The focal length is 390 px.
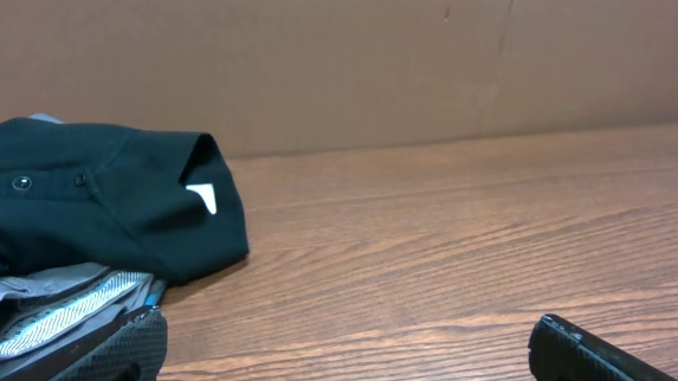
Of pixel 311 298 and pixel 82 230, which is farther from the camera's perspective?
pixel 311 298

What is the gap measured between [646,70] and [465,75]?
35.2 cm

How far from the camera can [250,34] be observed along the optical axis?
1.685 feet

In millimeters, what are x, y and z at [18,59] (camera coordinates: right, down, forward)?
(-396, -162, 487)

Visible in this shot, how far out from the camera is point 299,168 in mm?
570

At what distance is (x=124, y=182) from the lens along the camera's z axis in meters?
0.324

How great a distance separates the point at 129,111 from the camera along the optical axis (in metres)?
0.543

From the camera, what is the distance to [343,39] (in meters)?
0.536

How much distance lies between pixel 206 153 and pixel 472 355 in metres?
0.311

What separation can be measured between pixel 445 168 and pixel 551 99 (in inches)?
10.33

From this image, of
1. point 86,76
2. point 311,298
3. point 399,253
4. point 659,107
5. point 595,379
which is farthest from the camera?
point 659,107

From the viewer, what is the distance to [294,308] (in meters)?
0.330

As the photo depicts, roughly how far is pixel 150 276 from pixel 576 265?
1.283 feet

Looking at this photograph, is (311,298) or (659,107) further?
(659,107)

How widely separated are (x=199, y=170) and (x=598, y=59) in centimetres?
65.3

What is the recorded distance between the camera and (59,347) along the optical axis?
0.244m

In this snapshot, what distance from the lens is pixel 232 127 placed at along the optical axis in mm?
580

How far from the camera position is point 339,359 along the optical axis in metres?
0.285

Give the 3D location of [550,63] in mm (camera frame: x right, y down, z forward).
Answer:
(346, -208, 613)

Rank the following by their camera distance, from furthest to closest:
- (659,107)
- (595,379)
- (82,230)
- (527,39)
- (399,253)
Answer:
(659,107) → (527,39) → (399,253) → (82,230) → (595,379)

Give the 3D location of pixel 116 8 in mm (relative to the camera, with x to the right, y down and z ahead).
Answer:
(-269, -220, 473)

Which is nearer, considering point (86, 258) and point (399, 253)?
point (86, 258)

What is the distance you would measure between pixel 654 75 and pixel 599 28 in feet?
0.563
